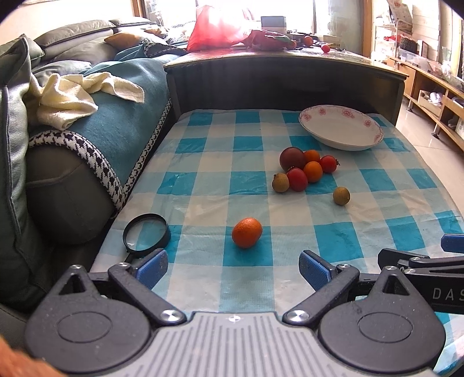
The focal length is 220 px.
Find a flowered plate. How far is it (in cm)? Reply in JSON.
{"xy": [340, 127], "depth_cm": 41.2}
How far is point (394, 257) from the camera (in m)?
0.12
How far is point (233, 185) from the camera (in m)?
0.33
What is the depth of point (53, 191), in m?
0.19
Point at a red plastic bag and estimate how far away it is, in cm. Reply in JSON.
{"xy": [218, 28], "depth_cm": 60.0}
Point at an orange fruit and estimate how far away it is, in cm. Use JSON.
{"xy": [247, 232], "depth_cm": 23.1}
